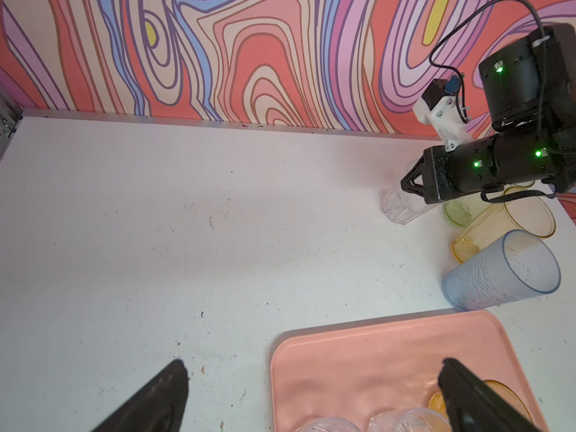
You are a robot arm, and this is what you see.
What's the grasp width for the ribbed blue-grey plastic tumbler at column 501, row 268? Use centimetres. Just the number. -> 7.8
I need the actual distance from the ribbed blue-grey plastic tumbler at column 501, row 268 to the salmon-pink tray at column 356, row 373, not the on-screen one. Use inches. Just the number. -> 9.0
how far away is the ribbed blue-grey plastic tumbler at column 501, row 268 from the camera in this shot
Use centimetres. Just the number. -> 33.4
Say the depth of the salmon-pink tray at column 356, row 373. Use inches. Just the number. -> 14.0
